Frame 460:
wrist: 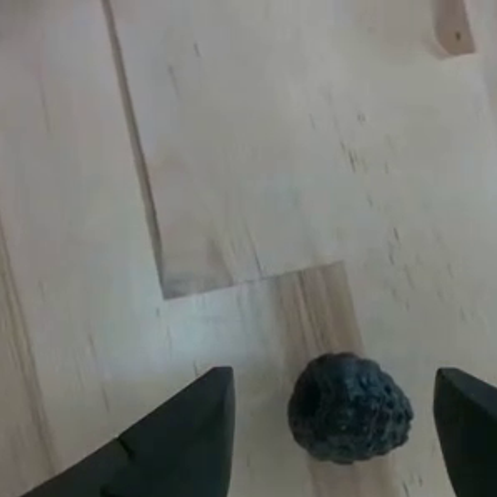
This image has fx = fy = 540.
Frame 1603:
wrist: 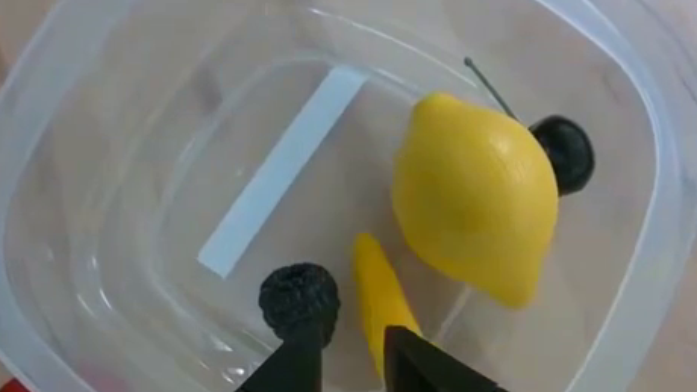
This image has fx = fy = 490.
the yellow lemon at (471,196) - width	4.5 centimeters
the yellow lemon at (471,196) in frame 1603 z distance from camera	12.6 centimeters
